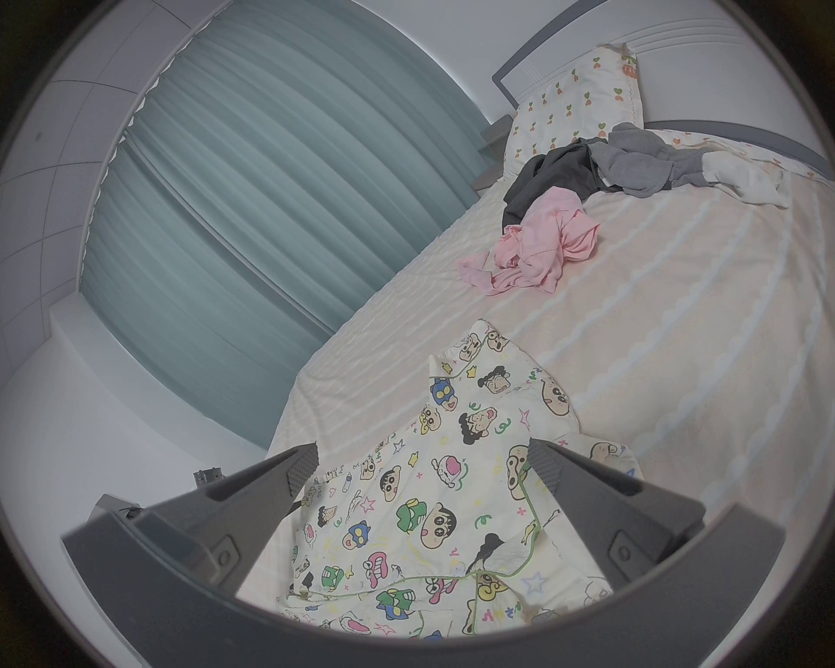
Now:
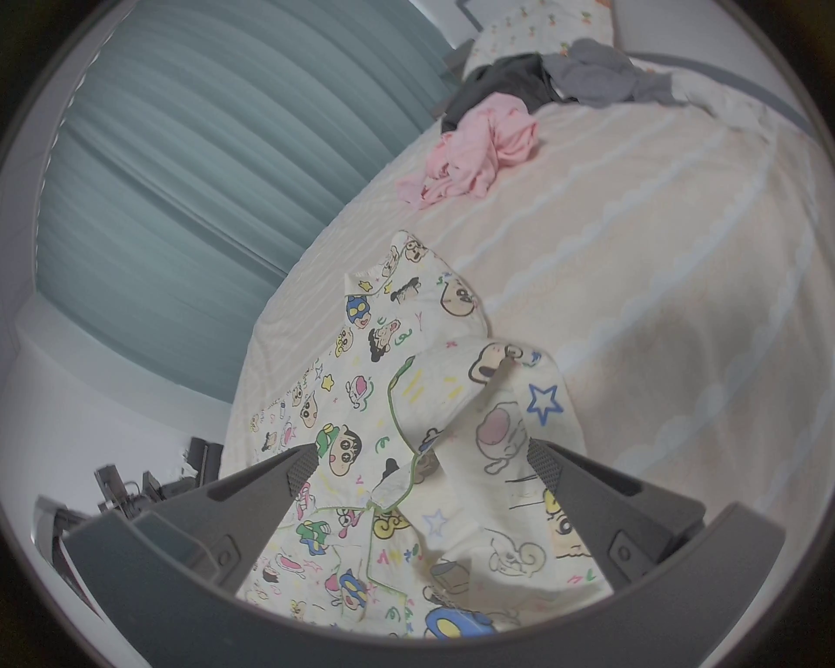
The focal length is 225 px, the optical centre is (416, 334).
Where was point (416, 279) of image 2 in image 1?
[502, 368]
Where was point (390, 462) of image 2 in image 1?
[491, 536]
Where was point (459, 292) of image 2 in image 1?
[555, 391]
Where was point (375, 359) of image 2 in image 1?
[468, 442]
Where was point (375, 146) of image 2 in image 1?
[423, 218]
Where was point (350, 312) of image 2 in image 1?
[437, 394]
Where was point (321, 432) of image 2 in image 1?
[403, 506]
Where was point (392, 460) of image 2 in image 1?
[493, 535]
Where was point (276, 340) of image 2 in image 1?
[330, 400]
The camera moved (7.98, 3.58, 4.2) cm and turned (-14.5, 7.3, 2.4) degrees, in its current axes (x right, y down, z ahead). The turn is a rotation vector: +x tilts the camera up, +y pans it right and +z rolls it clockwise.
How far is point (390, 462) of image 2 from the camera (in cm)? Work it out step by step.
Match in image 1: (491, 536)
Lens distortion: too large to triangulate
Depth ≈ 18.4 cm
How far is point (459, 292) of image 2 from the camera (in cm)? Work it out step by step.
Match in image 1: (555, 391)
Lens distortion: too large to triangulate
Depth ≈ 19.8 cm
